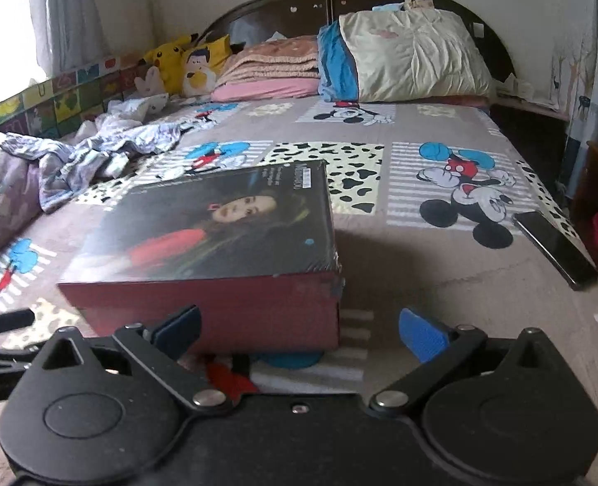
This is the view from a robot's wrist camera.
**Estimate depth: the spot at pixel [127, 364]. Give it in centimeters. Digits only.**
7.7

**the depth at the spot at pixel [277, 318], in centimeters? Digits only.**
24.3

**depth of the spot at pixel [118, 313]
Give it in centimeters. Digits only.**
25.0

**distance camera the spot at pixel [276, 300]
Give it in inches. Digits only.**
9.1

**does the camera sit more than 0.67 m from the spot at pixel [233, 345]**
no

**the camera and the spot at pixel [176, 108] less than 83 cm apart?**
no

